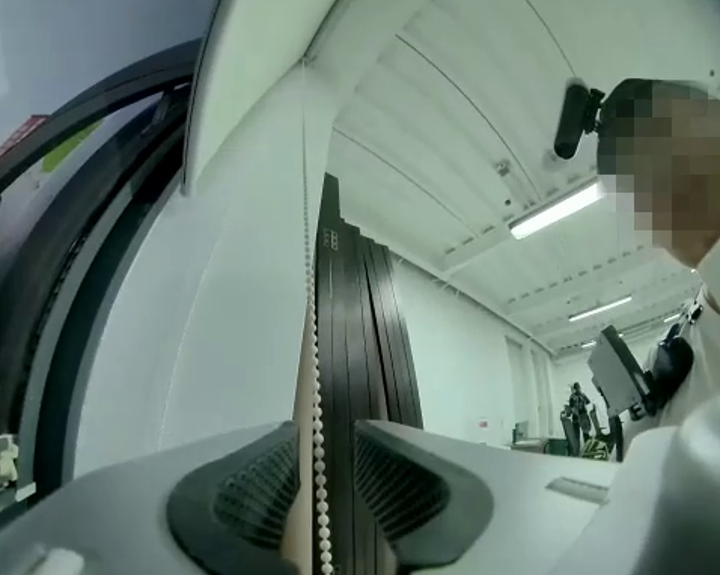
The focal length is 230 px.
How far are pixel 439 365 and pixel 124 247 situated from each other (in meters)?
2.382

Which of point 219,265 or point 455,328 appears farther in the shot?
point 455,328

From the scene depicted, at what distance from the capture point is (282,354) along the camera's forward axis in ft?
0.912

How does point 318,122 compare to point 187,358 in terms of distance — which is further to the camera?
point 318,122

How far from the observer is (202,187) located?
0.300m

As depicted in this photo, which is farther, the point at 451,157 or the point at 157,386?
the point at 451,157

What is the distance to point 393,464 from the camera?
0.071m

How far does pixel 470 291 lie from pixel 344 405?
3.074m

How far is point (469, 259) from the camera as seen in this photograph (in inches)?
93.66

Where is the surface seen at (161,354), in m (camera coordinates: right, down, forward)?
(-0.217, 0.071, 0.187)

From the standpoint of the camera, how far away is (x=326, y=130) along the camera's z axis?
0.613 m

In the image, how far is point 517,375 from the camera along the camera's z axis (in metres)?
3.548

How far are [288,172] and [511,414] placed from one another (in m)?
3.948

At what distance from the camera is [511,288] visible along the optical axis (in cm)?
320.2

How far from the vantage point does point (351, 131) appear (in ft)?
4.834

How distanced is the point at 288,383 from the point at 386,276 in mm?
540

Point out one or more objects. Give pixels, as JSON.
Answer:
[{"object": "bead chain", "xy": [315, 386]}]

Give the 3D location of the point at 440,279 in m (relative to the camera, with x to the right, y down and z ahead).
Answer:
(0.953, -0.107, 2.700)
